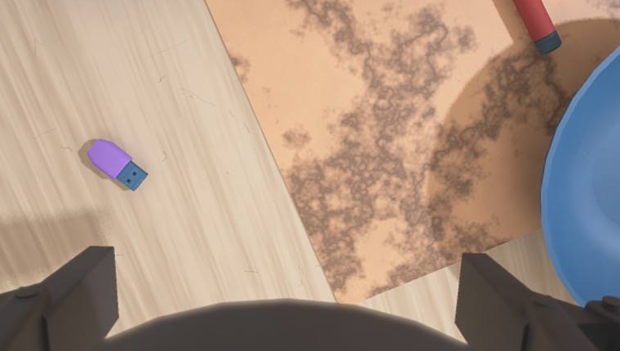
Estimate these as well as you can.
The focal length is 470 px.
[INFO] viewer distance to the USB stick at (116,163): 0.25 m
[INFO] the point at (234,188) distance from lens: 0.27 m
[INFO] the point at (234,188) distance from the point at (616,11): 0.23 m
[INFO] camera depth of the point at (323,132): 0.26 m
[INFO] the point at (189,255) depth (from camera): 0.27 m
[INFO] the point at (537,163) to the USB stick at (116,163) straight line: 0.24 m
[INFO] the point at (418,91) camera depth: 0.26 m
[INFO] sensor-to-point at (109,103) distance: 0.25 m
